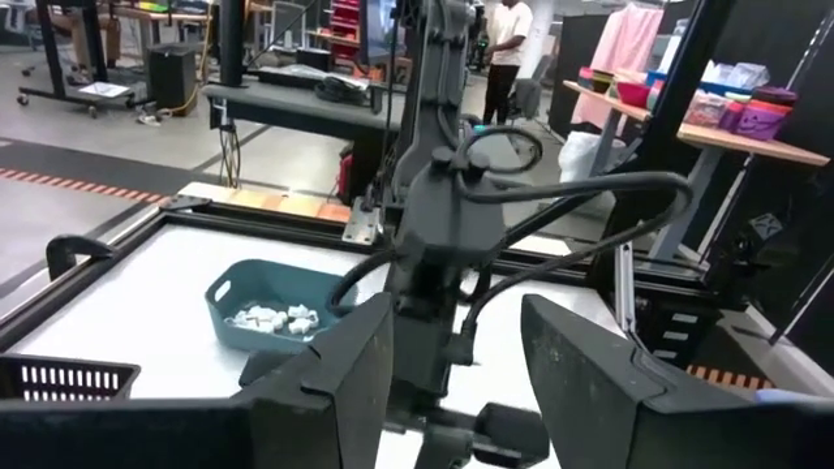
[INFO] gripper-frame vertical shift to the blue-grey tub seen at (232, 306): down 184 mm
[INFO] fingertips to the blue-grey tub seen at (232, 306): 442 mm
